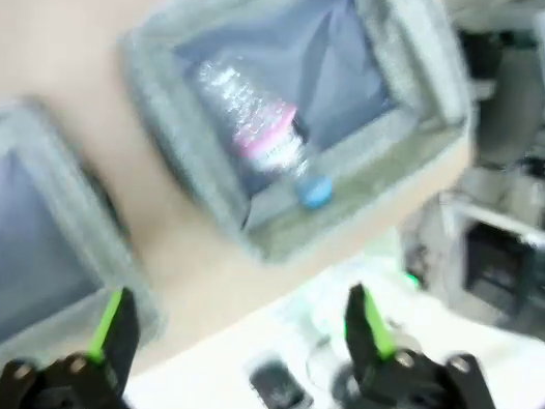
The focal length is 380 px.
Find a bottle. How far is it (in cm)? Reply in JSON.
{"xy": [258, 119], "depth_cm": 29.4}
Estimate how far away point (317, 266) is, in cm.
42.1
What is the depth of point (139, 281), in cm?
27.1
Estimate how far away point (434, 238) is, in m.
1.740
